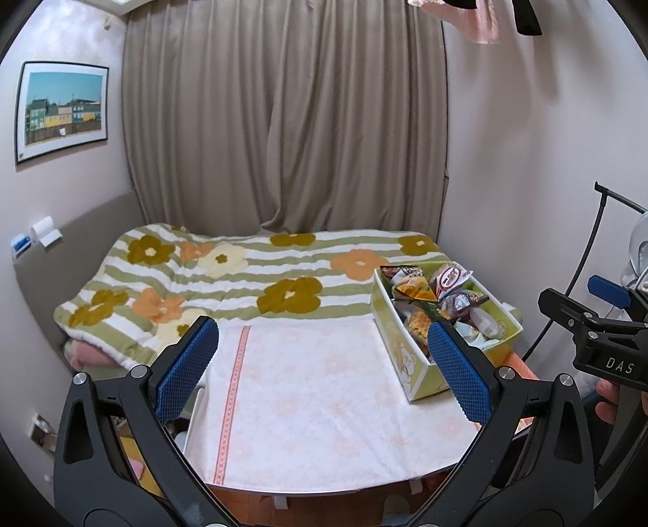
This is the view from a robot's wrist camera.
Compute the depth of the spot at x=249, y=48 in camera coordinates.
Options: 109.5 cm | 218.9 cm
109.5 cm
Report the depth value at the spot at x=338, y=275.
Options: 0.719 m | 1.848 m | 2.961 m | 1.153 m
1.153 m
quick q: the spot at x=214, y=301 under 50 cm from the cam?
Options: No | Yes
No
